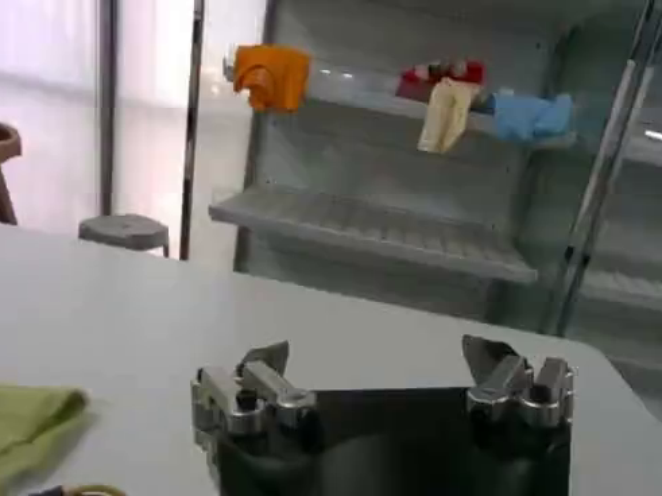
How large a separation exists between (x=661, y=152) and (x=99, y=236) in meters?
1.71

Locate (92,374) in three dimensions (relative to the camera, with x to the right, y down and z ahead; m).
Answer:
(-0.214, 0.114, 0.416)

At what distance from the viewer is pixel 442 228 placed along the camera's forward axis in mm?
1380

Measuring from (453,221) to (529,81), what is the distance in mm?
494

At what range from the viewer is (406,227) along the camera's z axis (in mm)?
1328

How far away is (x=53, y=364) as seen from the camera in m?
0.42

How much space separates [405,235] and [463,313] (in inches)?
18.19

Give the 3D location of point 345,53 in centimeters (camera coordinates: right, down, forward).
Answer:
(4.9, -61.7, 142.7)

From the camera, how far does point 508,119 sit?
3.455 feet

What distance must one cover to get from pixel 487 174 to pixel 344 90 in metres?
0.59

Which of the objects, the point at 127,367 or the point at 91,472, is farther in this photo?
the point at 127,367

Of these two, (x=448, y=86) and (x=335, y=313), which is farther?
(x=448, y=86)

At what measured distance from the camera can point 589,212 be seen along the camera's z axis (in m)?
0.97

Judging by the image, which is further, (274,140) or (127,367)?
(274,140)

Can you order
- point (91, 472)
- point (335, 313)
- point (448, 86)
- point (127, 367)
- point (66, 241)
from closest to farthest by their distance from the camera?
point (91, 472) → point (127, 367) → point (335, 313) → point (66, 241) → point (448, 86)

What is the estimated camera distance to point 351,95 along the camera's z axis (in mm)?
1120

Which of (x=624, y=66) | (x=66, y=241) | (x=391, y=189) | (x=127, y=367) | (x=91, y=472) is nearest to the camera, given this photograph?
(x=91, y=472)

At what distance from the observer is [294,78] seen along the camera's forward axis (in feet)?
3.63

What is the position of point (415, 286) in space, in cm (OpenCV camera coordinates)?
(29.7, 13.4, 153.5)

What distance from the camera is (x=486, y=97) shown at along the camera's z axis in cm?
109.6

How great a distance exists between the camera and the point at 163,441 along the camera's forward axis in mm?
351

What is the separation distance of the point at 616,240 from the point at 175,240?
5.455 ft

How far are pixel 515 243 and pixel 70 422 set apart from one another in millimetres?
1280
